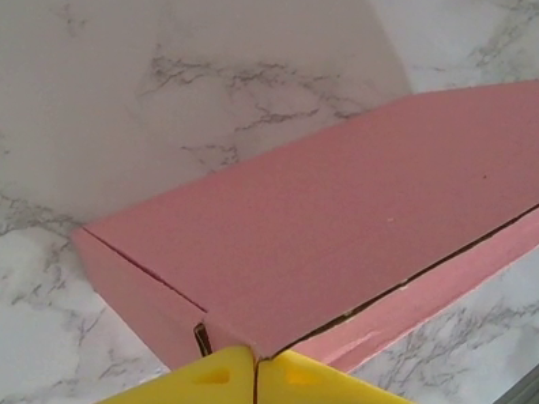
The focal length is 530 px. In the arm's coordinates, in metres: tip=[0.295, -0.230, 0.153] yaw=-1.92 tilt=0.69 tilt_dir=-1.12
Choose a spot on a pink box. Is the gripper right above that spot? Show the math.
Pink box: pixel (327, 244)
Where the gripper would land: (171, 322)
Error right in the image ≈ 0.031 m
Error up in the image ≈ 0.021 m
Image right, in the arm's axes = (cos(yaw), sin(yaw)) = (cos(-1.92), sin(-1.92)) = (-0.342, -0.940)
Image up, in the arm's axes = (-sin(yaw), cos(yaw)) = (0.940, -0.342)
Move = error right · image right + error up · image up = 0.031 · (-0.342, -0.940) + 0.021 · (0.940, -0.342) = (0.009, -0.036) m
Goal = tip + move = (0.295, -0.230) + (0.009, -0.036) = (0.304, -0.266) m
Distance to move = √(0.009² + (-0.036)²) = 0.037 m
Lined up (within 0.02 m)? 0.037 ≥ 0.02, so no
